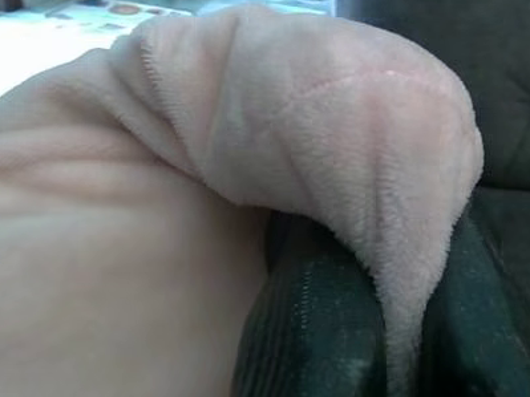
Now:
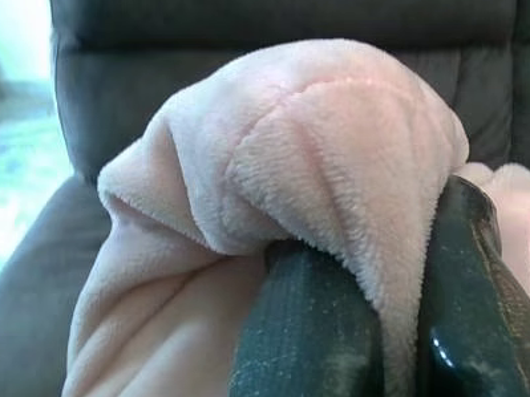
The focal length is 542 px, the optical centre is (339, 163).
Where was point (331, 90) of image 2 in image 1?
moved
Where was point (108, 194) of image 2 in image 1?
on the gripper
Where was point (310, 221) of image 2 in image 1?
moved
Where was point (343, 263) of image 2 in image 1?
on the gripper
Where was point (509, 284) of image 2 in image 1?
on the gripper
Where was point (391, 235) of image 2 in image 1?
moved
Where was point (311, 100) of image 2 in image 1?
moved
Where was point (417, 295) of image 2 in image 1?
on the gripper
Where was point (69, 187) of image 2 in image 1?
hidden
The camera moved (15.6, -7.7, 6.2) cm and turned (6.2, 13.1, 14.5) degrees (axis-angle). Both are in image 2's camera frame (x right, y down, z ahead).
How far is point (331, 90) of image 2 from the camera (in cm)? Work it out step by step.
Same point in image 1: it moved, so can't triangulate
Depth by eye ~ 6.8 cm
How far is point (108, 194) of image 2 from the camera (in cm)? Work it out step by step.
Same point in image 1: it moves with the camera, so can't triangulate
Depth by eye ~ 10.6 cm
